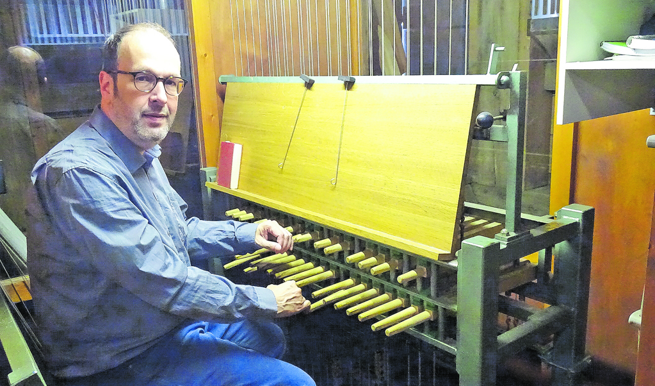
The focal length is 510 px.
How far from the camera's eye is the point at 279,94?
61.2 inches

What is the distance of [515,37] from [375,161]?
0.68 meters

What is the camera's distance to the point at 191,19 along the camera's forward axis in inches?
41.8

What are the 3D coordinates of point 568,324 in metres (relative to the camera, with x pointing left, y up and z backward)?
(-0.62, -0.34, -1.31)

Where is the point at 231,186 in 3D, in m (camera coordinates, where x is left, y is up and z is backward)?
(0.28, 0.02, -1.49)

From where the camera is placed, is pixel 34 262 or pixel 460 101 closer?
pixel 34 262

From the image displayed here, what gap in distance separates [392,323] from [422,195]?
310mm

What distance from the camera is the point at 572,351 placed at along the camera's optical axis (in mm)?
1332

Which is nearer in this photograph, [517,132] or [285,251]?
[517,132]

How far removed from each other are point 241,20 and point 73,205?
78cm

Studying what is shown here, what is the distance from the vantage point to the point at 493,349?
3.59ft

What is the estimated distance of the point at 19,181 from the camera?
0.78 metres

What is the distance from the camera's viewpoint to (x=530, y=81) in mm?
1582

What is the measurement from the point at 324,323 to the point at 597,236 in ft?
2.88

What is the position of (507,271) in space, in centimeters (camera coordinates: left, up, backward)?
(-44, -19, -124)

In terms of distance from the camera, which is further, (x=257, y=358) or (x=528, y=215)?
(x=528, y=215)

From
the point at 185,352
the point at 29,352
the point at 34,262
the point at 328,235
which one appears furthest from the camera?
the point at 328,235

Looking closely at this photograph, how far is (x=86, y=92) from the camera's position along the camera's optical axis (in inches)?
32.4

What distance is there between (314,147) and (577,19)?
72 cm

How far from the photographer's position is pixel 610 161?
147 cm

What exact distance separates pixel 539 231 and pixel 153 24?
0.94 metres

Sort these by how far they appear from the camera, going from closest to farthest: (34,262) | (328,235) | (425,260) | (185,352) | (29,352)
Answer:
(29,352) < (34,262) < (185,352) < (425,260) < (328,235)

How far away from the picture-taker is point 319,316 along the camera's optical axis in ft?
4.36
